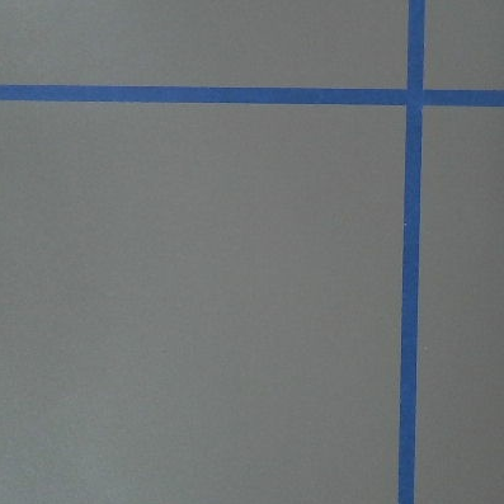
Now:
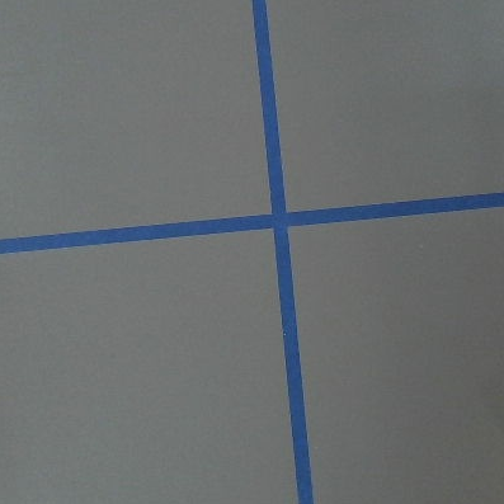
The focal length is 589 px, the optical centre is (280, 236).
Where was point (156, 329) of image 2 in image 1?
[265, 202]
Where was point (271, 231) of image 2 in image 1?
[403, 108]
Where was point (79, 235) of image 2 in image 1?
[191, 90]
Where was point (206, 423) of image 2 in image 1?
[308, 308]
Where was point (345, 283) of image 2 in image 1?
[480, 176]
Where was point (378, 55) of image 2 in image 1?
out of view
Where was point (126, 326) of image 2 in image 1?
[232, 196]
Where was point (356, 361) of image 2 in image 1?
[480, 262]
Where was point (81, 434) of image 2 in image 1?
[175, 304]
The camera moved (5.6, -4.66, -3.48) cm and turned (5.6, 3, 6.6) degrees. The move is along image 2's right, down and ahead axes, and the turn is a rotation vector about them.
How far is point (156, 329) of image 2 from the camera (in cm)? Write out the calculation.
In image 1: (265, 202)
Lens distortion: small
With the camera's turn undone = (265, 202) rotated by (-5.6, -3, -6.6) degrees = (234, 263)
Shift in x = 234 - 156 = 78 px
Pixels from centre = 234 - 280 = -46 px
Depth = (focal length · move right - pixels from centre · move ahead) / shift = (589 · 5.6 - (-46) · (-3.48)) / 78 = (3298.4 - 160.08) / 78 = 3138.32 / 78 = 40.2 cm
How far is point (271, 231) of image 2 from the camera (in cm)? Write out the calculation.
In image 1: (403, 108)
Lens distortion: small
With the camera's turn undone = (403, 108) rotated by (-5.6, -3, -6.6) degrees = (358, 157)
Shift in x = 358 - 271 = 87 px
Pixels from centre = 358 - 280 = 78 px
Depth = (focal length · move right - pixels from centre · move ahead) / shift = (589 · 5.6 - 78 · (-3.48)) / 87 = (3298.4 - (-271.44)) / 87 = 3569.84 / 87 = 41.0 cm
